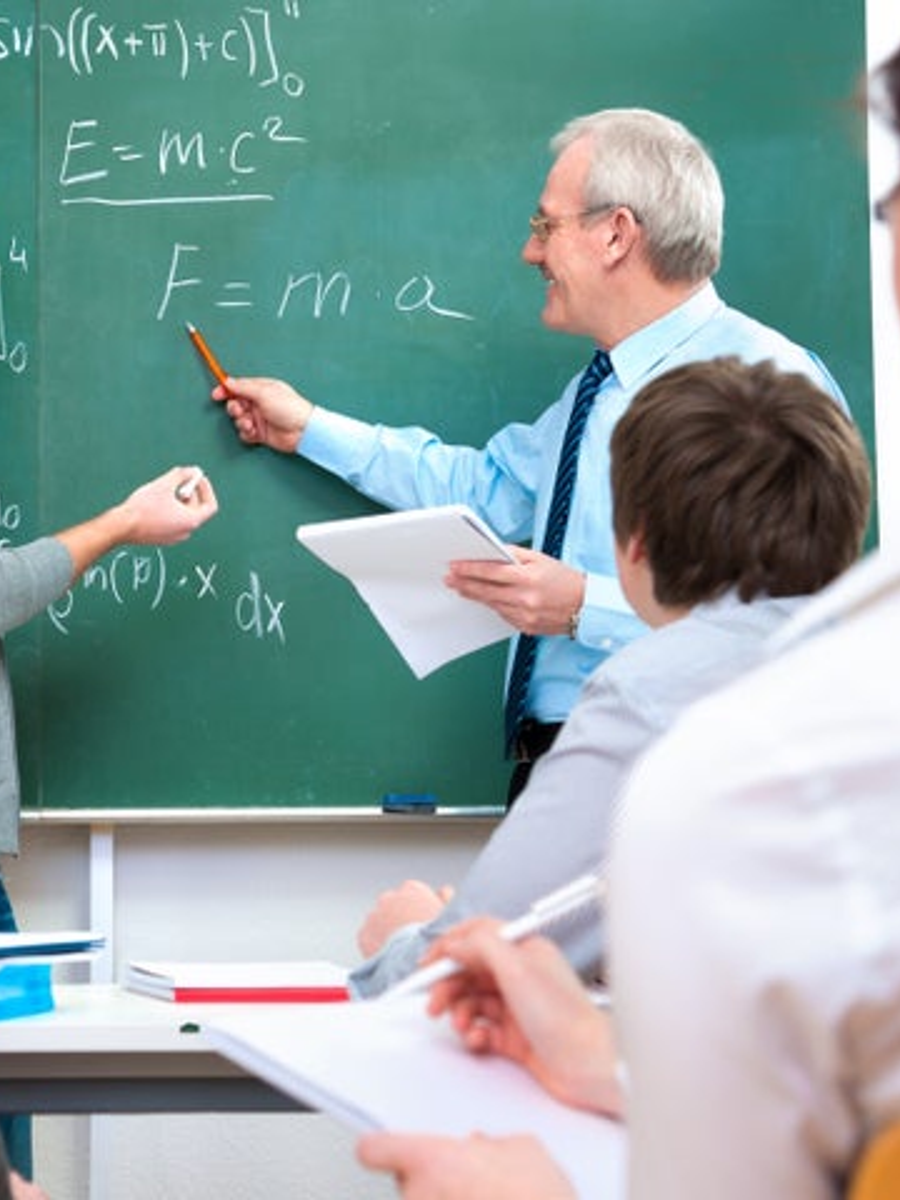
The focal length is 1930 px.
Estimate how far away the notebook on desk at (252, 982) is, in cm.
231.1
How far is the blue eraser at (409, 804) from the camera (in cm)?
334.4
